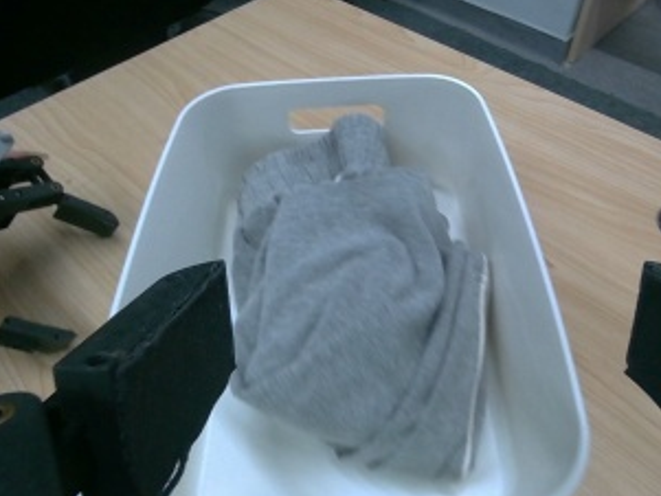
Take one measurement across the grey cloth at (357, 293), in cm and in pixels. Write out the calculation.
Real size: about 22.4 cm
Opposite edges: (350, 462), (365, 118)
Size in pixels = sqrt((365 - 350)^2 + (462 - 118)^2) = 344 px
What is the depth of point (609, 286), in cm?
33.7
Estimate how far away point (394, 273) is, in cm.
26.6
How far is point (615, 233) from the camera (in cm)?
36.5
